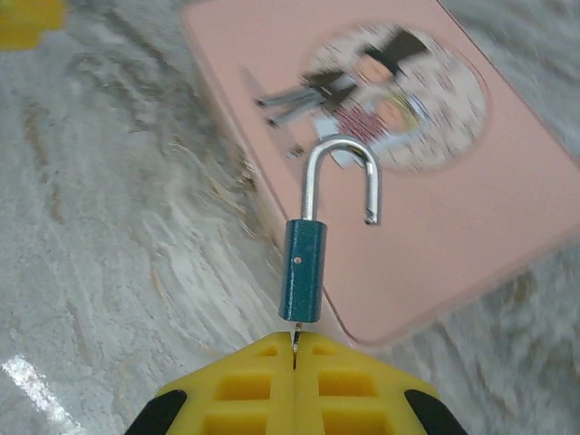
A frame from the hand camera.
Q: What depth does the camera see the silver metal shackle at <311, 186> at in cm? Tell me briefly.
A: Somewhere near 8.9 cm.
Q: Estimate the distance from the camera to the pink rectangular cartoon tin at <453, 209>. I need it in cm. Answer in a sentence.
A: The pink rectangular cartoon tin at <453, 209> sits about 19.2 cm away.
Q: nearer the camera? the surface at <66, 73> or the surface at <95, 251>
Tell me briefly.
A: The surface at <95, 251> is closer to the camera.
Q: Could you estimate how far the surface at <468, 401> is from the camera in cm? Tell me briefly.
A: 23.7 cm or so.
